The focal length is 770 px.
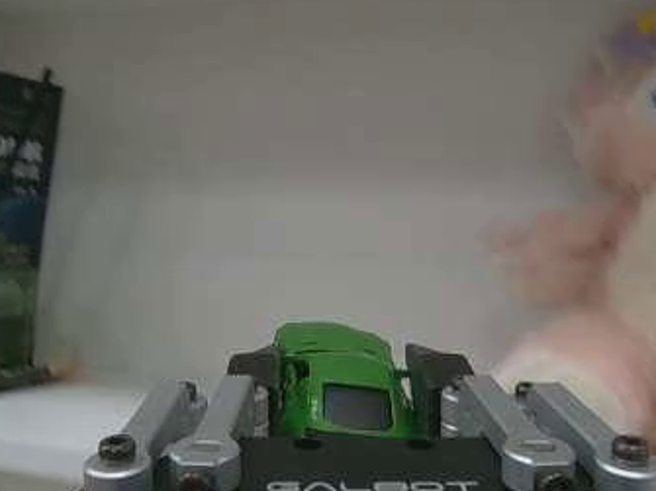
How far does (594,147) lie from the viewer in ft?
1.545

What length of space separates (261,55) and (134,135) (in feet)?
0.458

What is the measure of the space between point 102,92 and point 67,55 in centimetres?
5.8

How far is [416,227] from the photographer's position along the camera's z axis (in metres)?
0.584

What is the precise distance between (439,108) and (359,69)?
74mm

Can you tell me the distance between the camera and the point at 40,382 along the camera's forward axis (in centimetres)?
57.6

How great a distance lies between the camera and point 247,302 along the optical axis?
63.5 cm

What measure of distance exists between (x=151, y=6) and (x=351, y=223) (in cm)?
27.1

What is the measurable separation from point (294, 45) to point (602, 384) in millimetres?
382

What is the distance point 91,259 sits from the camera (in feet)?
2.268

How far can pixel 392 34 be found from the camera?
0.593 metres

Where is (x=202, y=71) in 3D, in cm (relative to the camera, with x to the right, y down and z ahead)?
(-10.9, -15.1, 65.3)

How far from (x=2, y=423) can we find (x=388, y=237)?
0.297 m

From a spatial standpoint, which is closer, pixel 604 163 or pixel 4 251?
pixel 604 163

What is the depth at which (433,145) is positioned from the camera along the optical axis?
22.84 inches

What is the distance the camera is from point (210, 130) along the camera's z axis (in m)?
0.650

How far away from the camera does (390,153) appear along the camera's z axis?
593 millimetres

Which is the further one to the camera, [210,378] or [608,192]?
[210,378]

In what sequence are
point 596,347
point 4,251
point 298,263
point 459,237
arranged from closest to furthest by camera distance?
1. point 596,347
2. point 459,237
3. point 298,263
4. point 4,251

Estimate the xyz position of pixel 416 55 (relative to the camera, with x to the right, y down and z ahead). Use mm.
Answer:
(68, -147, 586)

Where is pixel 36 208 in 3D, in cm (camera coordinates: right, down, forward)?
(-26.9, -3.4, 69.8)

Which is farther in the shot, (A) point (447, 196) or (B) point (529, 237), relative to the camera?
(A) point (447, 196)

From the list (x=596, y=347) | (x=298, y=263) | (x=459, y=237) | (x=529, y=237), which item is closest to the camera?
(x=596, y=347)
